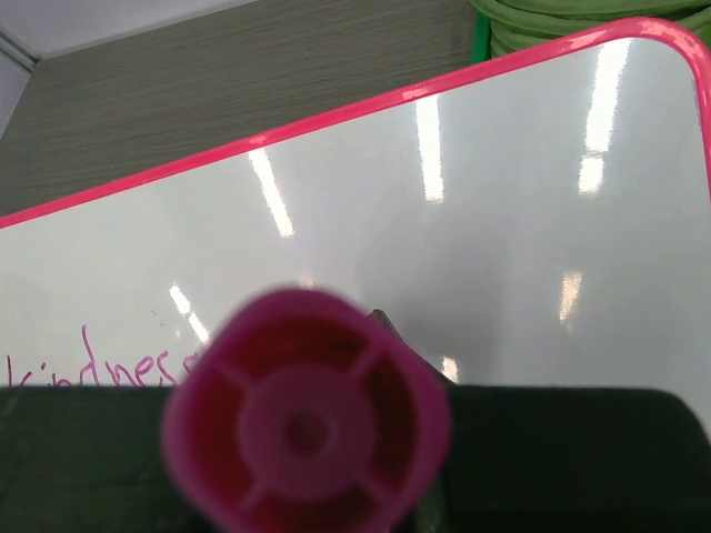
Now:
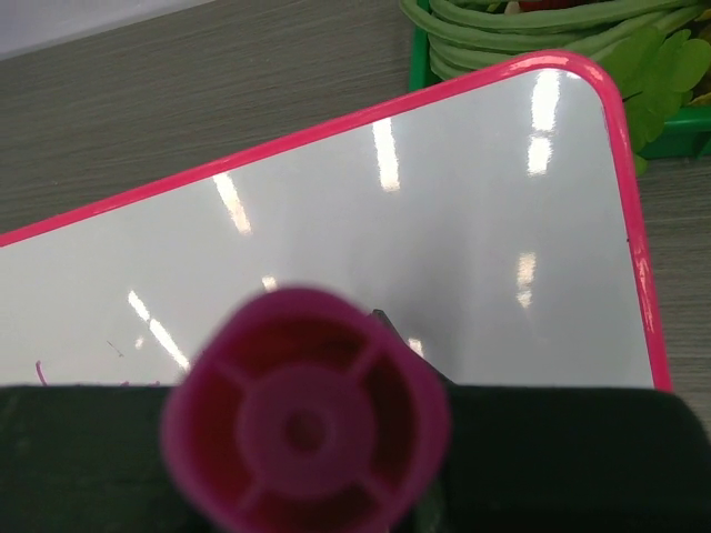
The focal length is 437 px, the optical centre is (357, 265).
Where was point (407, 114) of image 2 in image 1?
[454, 92]
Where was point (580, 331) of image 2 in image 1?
[636, 348]
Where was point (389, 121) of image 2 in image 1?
[435, 100]
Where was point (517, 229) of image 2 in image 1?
[570, 227]
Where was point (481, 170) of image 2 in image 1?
[534, 158]
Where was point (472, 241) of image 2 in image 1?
[518, 237]
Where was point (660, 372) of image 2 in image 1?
out of view
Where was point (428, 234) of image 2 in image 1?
[469, 227]
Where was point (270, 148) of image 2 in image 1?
[308, 126]
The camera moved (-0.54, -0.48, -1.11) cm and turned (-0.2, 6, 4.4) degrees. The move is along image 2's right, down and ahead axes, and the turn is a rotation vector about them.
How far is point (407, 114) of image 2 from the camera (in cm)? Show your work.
Same point in image 1: (454, 92)
Lens distortion: small
With the camera's turn undone = (454, 92) rotated by (0.2, -6, -4.4) degrees = (394, 88)
Shift in y = 88 - 114 = -26 px
Pixels from centre = 88 - 265 = -177 px
Depth = (focal length * move down - pixels from centre * move ahead) / shift = (437 * (-0.48) - (-177) * (-1.11)) / (-26) = (-209.76 - 196.47) / (-26) = -406.23 / (-26) = 15.6 cm
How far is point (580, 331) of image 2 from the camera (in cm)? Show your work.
Same point in image 1: (636, 348)
Lens distortion: small
With the camera's turn undone = (636, 348) rotated by (0.2, -6, -4.4) degrees = (580, 323)
Shift in y = 323 - 331 = -8 px, too small to triangulate
Depth ≈ 17.0 cm
